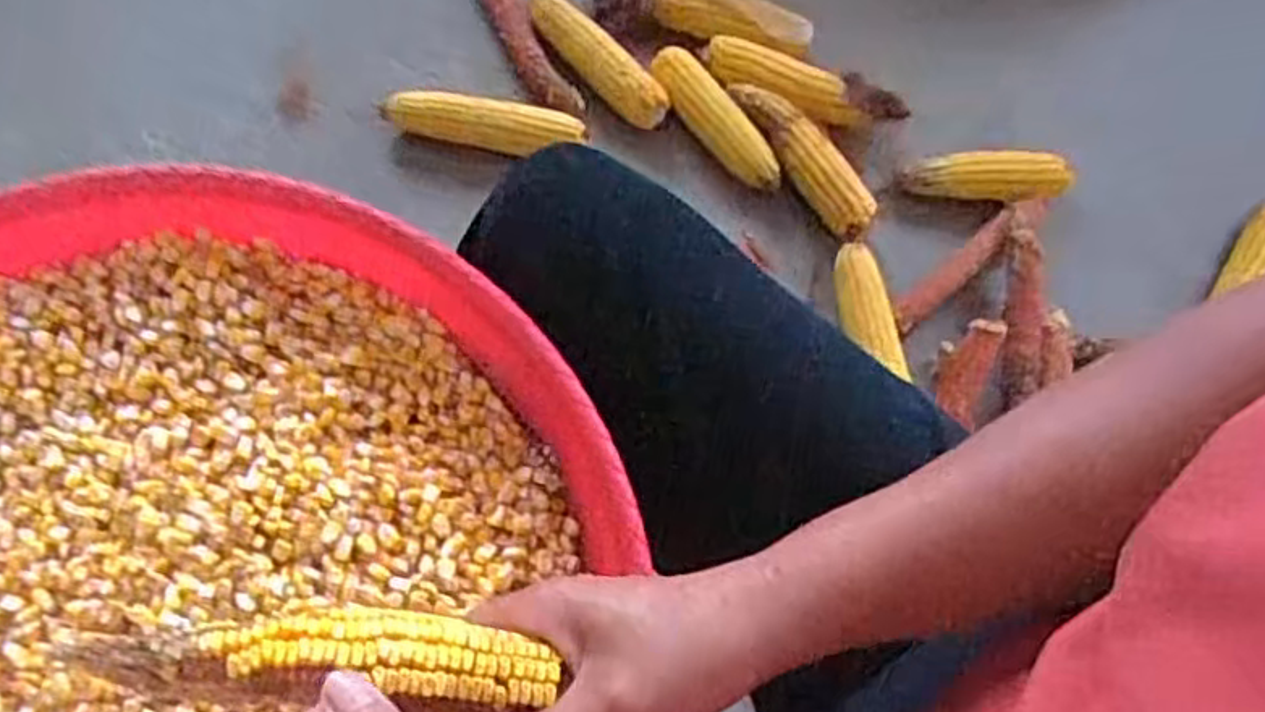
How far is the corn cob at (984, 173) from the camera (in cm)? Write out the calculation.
Endpoints: (894, 177), (1074, 177)
Real size ≈ 18.3 cm
Size in the image = 1074 - 894 = 180 px
Focal length ≈ 980 px
Distance from the camera = focal length · real size / size in the image = 980 · 18.3 / 180 = 99.6 cm
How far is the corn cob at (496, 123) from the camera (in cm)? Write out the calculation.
Endpoints: (382, 101), (584, 142)
Real size ≈ 21.2 cm
Size in the image = √((584 - 382)² + (142 - 101)²) = 206 px
Distance from the camera = focal length · real size / size in the image = 980 · 21.2 / 206 = 100.9 cm
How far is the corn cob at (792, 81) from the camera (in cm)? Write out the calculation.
Endpoints: (701, 52), (905, 118)
Real size ≈ 22.6 cm
Size in the image = √((905 - 701)² + (118 - 52)²) = 214 px
Distance from the camera = focal length · real size / size in the image = 980 · 22.6 / 214 = 103.5 cm
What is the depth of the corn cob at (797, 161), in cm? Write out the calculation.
Endpoints: (738, 83), (858, 240)
Real size ≈ 20.3 cm
Size in the image = √((858 - 738)² + (240 - 83)²) = 198 px
Distance from the camera = focal length · real size / size in the image = 980 · 20.3 / 198 = 100.5 cm
